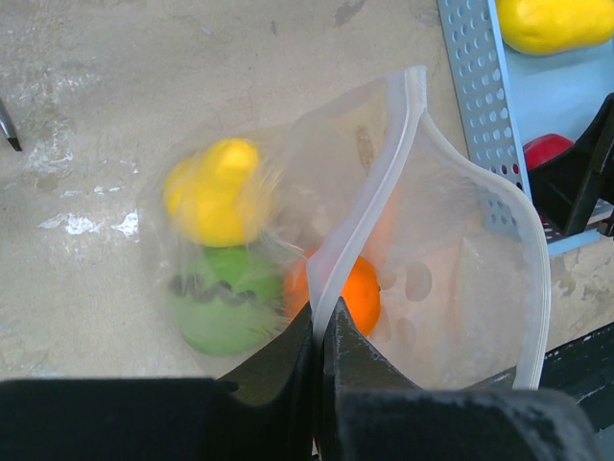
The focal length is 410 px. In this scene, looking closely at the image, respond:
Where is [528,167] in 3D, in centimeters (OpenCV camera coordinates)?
(18.1, -5.2, 32.1)

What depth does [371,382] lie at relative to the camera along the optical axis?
2.98 inches

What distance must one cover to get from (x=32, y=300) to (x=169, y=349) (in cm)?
10.5

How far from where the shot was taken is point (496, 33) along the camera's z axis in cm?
28.6

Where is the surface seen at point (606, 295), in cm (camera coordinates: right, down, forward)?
(33.5, 7.3, 42.5)

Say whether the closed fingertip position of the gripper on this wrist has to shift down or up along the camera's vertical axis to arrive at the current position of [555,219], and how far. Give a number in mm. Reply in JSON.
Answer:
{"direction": "up", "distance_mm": 34}

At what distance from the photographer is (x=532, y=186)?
12.14 inches

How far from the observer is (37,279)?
32.6 cm

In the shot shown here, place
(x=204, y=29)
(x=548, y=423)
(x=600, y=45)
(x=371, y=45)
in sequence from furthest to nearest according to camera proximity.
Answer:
1. (x=600, y=45)
2. (x=371, y=45)
3. (x=204, y=29)
4. (x=548, y=423)

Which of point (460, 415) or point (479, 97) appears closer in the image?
point (460, 415)

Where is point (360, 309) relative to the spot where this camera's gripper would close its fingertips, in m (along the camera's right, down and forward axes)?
(0.028, 0.026, 0.118)

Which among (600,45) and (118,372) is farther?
(600,45)

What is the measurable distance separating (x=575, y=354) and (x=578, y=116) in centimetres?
25.5

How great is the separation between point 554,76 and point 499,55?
14.6 centimetres

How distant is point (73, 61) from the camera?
1.042 feet

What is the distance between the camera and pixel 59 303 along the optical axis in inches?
13.01

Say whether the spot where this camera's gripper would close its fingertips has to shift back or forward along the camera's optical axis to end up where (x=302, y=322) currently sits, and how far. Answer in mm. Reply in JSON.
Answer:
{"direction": "back", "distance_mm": 32}

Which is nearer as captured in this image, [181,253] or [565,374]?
[181,253]

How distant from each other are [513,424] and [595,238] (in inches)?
14.10

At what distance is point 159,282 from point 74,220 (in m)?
0.077

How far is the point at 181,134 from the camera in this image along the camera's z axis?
335 millimetres

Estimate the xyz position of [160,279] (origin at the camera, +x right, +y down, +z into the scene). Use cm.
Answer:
(-11.6, 4.0, 34.2)

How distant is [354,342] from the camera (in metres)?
0.099

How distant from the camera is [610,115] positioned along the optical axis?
0.237 meters

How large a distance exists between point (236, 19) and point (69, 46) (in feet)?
0.401

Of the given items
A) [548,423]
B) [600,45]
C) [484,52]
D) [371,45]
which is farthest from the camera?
[600,45]

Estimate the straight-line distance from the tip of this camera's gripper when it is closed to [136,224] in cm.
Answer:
23.5
